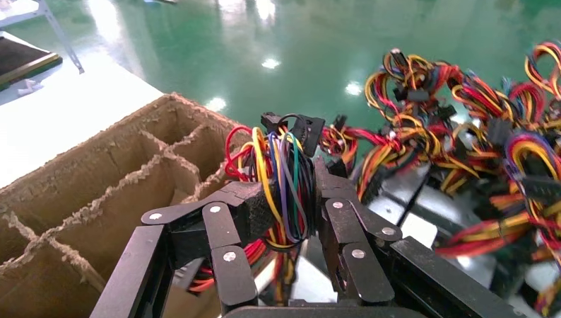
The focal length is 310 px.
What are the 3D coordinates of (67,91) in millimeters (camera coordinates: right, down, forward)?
(-701, -223, 1017)

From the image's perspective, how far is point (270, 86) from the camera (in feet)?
7.34

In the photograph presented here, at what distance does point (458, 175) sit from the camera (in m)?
0.34

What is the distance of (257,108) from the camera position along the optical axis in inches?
81.33

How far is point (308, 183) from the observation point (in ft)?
0.48

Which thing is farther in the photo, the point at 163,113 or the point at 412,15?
the point at 412,15

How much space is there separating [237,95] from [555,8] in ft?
10.22

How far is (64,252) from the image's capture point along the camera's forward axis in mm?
363

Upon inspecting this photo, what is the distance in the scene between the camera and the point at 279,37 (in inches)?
108.79

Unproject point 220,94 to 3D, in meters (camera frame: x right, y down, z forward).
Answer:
(-0.422, -0.455, 2.189)

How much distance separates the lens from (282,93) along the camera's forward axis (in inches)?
85.27

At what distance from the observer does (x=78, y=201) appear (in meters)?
0.49

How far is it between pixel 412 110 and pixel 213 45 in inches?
102.87

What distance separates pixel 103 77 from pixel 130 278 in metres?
1.17

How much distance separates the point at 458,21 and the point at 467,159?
3.11m

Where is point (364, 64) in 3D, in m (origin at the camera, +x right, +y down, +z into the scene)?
(0.652, -0.731, 2.388)

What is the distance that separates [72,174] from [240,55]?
227.9cm

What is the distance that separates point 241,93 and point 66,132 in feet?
4.62

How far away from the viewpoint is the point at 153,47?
274.8 centimetres

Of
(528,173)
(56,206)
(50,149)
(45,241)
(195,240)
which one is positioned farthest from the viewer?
(50,149)

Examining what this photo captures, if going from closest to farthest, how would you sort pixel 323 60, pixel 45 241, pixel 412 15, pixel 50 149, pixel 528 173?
1. pixel 528 173
2. pixel 45 241
3. pixel 50 149
4. pixel 323 60
5. pixel 412 15

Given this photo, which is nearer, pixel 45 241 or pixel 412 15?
pixel 45 241

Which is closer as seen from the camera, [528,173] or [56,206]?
[528,173]
